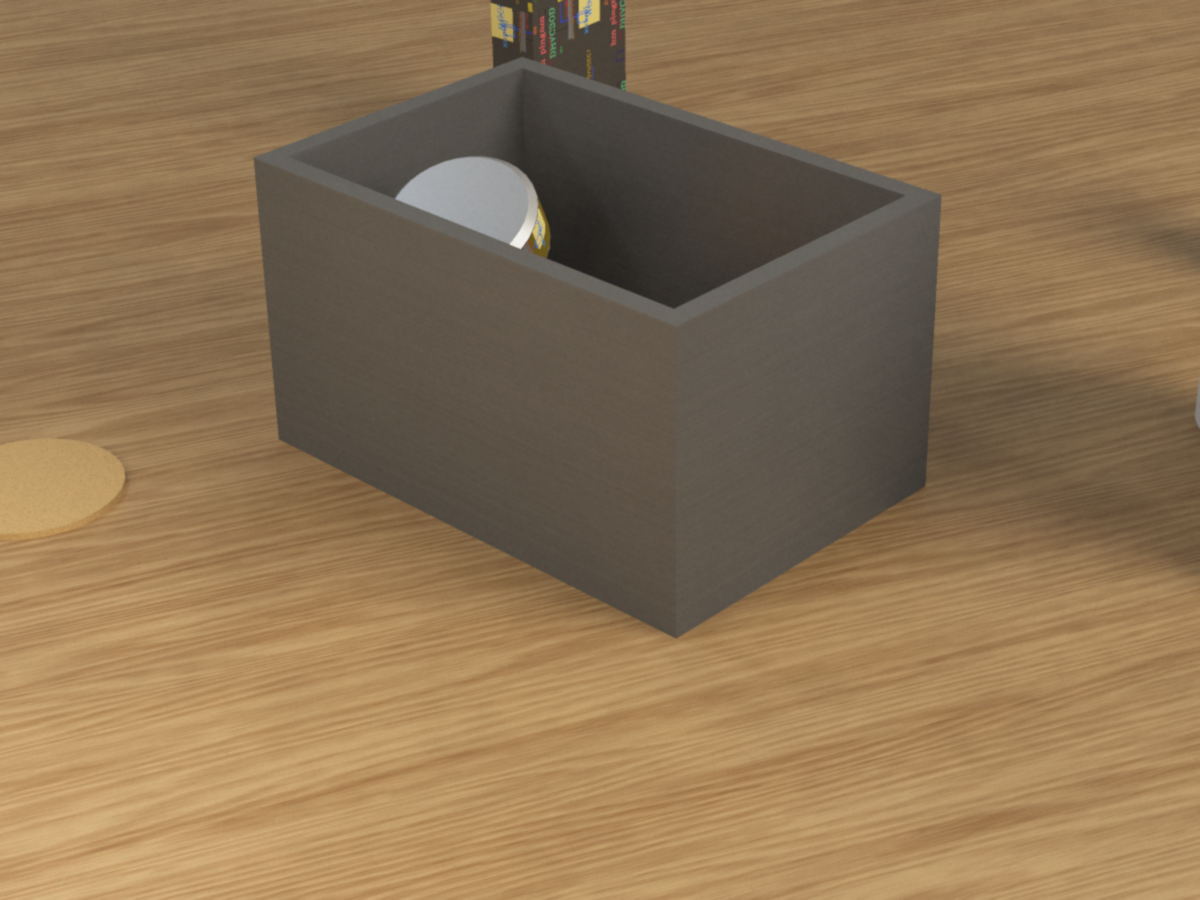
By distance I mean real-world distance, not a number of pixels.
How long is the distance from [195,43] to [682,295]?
709mm

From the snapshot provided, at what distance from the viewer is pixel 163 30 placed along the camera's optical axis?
1993 millimetres

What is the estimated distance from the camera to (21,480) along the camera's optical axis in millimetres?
1357

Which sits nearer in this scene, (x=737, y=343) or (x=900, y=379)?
(x=737, y=343)

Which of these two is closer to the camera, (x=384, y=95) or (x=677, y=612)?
(x=677, y=612)

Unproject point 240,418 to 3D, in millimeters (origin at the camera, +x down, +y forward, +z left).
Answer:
(-18, 1423, 205)

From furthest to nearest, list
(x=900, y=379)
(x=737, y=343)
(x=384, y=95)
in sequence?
(x=384, y=95)
(x=900, y=379)
(x=737, y=343)

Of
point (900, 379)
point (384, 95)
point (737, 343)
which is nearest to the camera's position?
point (737, 343)

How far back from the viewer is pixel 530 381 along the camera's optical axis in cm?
122.4

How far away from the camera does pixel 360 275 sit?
129.0cm

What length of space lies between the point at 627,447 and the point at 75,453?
14.10 inches

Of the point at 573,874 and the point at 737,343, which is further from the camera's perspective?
the point at 737,343

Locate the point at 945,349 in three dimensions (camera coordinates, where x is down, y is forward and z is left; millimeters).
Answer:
(-60, 1485, -205)

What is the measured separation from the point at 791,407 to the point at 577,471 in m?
0.11

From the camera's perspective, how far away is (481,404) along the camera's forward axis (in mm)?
1259

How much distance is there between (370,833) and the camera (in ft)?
3.57

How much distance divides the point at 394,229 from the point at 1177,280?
55.6 centimetres

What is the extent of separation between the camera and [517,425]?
48.99 inches

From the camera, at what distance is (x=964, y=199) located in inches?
66.02

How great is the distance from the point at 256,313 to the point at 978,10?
74.3 centimetres

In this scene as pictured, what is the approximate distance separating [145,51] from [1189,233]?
0.82 m

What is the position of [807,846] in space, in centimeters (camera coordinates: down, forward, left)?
(17.1, 107.7, -8.9)

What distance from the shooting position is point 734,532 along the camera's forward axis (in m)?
1.23
